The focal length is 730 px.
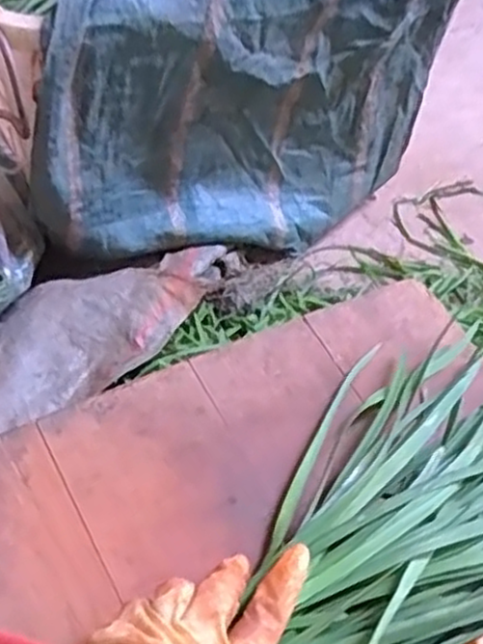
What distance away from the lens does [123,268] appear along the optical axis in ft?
3.014

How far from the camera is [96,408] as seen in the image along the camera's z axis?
18.43 inches

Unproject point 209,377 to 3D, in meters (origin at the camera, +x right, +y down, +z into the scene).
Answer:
(-0.021, 0.038, 0.491)

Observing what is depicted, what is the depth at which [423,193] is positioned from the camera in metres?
1.137

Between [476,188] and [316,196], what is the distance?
0.298m

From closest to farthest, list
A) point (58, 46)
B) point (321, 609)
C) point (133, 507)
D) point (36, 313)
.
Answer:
point (321, 609), point (133, 507), point (58, 46), point (36, 313)

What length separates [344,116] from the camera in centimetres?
95.7

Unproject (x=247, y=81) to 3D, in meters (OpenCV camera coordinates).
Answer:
(0.006, -0.265, 0.844)

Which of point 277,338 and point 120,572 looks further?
point 277,338

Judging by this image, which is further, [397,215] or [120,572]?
[397,215]

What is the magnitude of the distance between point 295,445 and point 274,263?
0.557m

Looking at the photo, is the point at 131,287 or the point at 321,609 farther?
the point at 131,287

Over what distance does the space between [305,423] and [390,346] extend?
0.097 m

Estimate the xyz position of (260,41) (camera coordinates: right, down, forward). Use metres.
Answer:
(0.020, -0.292, 0.803)

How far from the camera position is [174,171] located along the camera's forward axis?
89.3 cm

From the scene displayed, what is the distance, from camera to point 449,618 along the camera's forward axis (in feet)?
1.274

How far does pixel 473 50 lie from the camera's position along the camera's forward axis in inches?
53.78

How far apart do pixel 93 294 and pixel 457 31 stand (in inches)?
36.24

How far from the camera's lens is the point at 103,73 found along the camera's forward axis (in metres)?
0.739

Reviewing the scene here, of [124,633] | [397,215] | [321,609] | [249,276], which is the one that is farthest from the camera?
[397,215]

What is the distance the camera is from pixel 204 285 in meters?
0.893

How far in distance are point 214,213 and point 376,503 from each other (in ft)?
1.881

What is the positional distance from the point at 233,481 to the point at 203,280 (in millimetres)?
477
